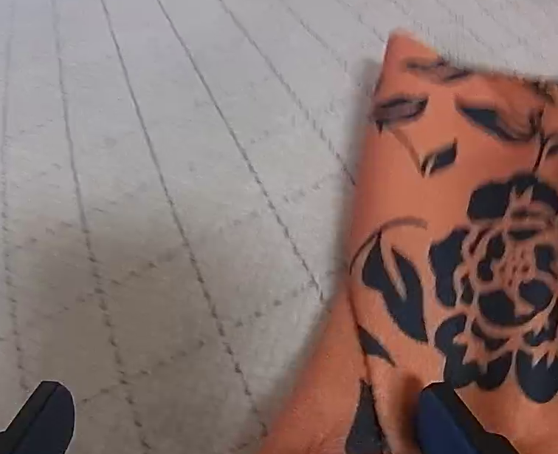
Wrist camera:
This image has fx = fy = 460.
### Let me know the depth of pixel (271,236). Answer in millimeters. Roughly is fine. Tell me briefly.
The range from the camera to pixel (271,236) is 162 mm.

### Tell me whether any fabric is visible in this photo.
Yes, fabric is visible.

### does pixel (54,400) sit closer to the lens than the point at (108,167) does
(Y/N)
Y

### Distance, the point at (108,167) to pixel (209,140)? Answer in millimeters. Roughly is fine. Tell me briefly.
From the point at (108,167) to pixel (209,140) it is 45 mm.

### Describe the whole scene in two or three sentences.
A piece of orange fabric with a dark flower and leaf pattern lies on the right side of the view. Beneath it is a pale, quilted-looking surface crossed by stitched lines. The dark tips of a gripper show at the bottom edge, and the image is slightly blurred.

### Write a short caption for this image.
Orange floral fabric on a pale quilted surface

